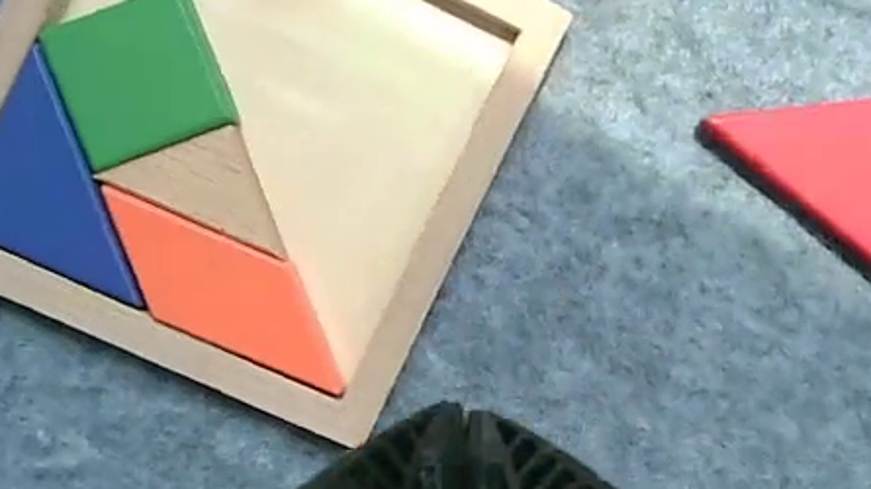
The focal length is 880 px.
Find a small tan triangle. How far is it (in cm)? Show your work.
Position in the image: (200, 178)
Opposite edges: (190, 217), (230, 125)
Apparent size = √((230 − 190)² + (217 − 125)²) = 100 px
Real size ≈ 2.4 cm
Distance from the camera = focal length × real size ÷ apparent size = 880 × 2.4 ÷ 100 = 21.1 cm
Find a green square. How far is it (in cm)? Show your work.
Position in the image: (139, 81)
Opposite edges: (64, 102), (210, 49)
Apparent size = √((210 − 64)² + (102 − 49)²) = 155 px
Real size ≈ 3.5 cm
Distance from the camera = focal length × real size ÷ apparent size = 880 × 3.5 ÷ 155 = 19.9 cm
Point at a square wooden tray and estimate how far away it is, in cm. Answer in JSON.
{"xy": [388, 61], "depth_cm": 21.8}
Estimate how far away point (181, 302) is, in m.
0.212
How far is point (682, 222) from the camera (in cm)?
23.0
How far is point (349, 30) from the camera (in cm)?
21.7
